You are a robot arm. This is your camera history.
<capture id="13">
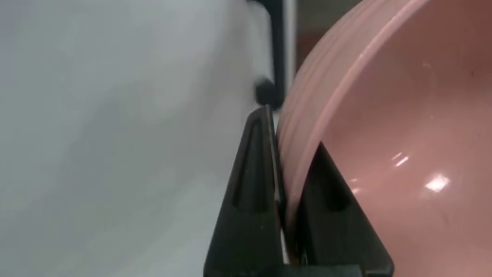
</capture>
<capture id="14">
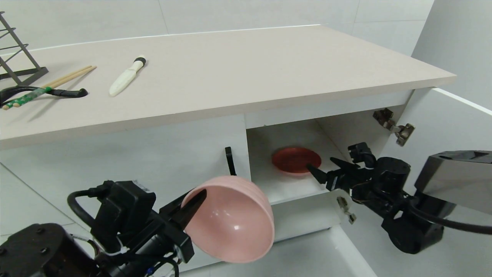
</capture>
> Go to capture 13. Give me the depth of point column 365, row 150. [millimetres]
Somewhere near 154 mm.
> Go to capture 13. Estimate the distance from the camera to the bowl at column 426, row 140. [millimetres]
I'd estimate 155 mm.
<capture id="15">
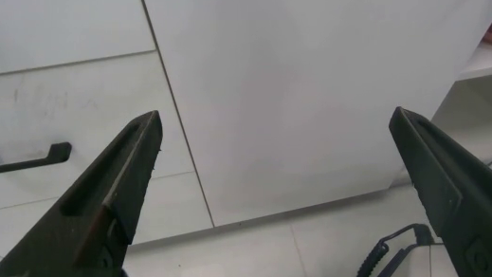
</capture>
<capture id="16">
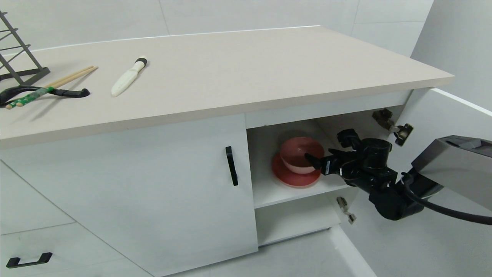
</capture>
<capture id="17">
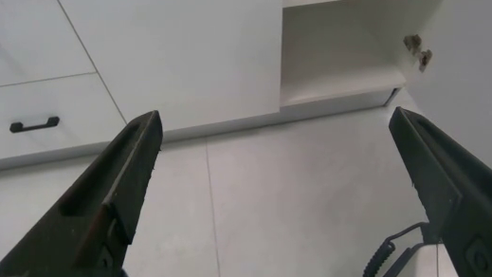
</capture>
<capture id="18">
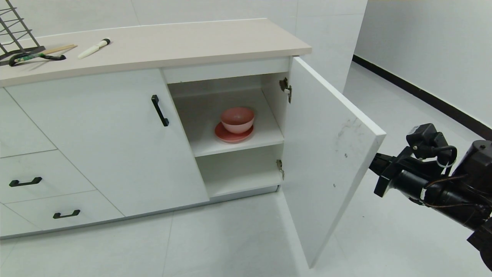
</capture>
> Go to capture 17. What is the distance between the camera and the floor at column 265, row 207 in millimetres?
The camera is 799 mm from the floor at column 265, row 207.
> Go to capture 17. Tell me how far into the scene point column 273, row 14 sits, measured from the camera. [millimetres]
619 mm, roughly.
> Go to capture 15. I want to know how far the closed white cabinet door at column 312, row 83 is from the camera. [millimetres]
Looks like 373 mm.
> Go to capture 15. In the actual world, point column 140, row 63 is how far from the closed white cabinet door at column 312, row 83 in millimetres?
My estimate is 195 mm.
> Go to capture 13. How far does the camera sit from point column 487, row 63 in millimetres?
The depth is 132 mm.
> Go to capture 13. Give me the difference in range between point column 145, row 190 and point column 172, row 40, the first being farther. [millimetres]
Point column 145, row 190 sits 52 mm further back.
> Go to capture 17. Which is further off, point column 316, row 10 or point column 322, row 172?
Looks like point column 316, row 10.
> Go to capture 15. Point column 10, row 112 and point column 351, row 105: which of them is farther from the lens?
My answer is point column 351, row 105.
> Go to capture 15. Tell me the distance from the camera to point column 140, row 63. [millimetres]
That's 303 mm.
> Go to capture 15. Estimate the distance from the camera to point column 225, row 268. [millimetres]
705 mm.
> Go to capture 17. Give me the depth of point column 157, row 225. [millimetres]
Roughly 786 mm from the viewpoint.
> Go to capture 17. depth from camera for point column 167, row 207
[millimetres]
815 mm, roughly.
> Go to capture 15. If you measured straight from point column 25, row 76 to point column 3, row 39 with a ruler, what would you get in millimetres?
Somewhere around 39 mm.
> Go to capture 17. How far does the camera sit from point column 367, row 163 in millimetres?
Roughly 862 mm.
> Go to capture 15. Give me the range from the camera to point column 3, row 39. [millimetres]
About 261 mm.
